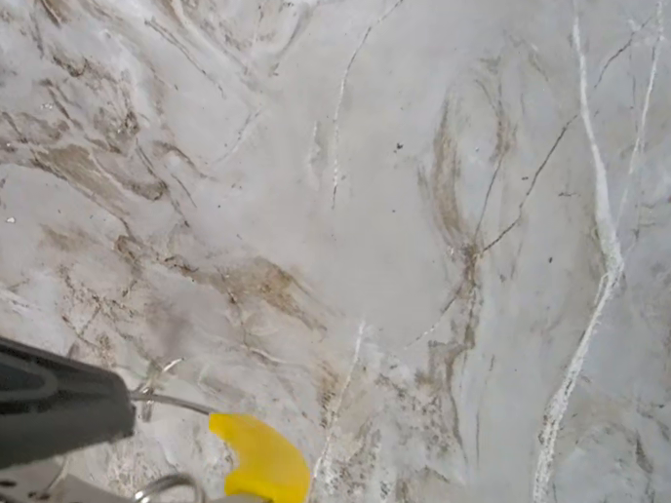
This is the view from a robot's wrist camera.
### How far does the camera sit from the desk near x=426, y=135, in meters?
Around 0.425 m.

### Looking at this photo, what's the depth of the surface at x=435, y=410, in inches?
Around 16.3 in.

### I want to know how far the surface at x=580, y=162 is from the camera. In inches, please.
Around 18.6 in.

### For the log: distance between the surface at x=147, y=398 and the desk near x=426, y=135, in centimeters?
Around 21.8 cm.

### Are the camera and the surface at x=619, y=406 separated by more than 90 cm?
No.

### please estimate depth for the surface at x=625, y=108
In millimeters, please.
Around 492 mm.

